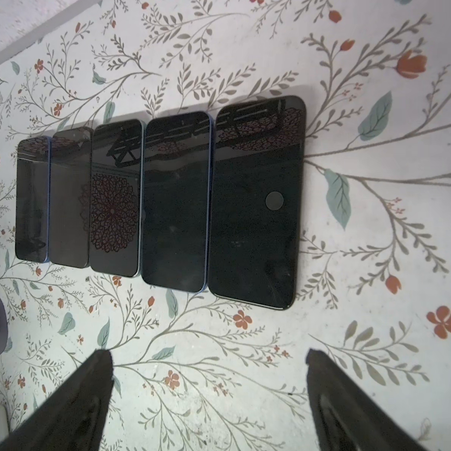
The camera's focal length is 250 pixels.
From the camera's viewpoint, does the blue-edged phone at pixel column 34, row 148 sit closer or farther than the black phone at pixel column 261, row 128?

farther

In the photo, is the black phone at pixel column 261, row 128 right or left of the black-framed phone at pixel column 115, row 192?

right

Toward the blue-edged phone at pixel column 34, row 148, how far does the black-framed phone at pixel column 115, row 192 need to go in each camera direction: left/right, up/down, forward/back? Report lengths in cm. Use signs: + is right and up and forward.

(-12.5, 5.9, 6.0)

